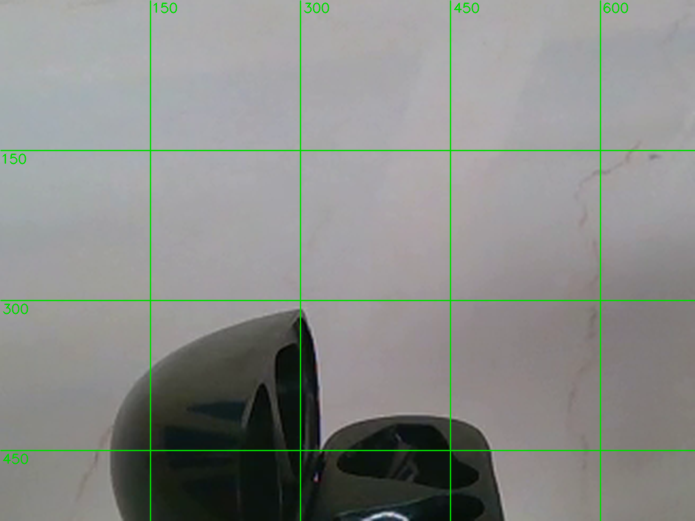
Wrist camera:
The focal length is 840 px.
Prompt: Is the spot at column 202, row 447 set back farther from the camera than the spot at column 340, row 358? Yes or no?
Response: No

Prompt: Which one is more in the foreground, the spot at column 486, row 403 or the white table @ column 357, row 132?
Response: That's the spot at column 486, row 403.

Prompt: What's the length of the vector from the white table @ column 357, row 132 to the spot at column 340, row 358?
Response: Somewhere around 0.129 meters.

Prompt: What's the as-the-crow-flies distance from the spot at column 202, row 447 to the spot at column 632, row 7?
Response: Roughly 0.525 meters in a straight line.

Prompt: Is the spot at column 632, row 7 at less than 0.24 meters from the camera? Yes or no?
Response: No

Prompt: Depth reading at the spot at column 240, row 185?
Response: The depth is 0.338 meters.

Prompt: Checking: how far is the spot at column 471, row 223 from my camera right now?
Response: It's 0.353 meters away.

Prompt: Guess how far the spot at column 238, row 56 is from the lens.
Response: The camera is 0.398 meters from the spot at column 238, row 56.

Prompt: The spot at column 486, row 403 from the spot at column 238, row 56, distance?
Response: Roughly 0.206 meters.

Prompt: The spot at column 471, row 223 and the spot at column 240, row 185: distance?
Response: It's about 0.097 meters.

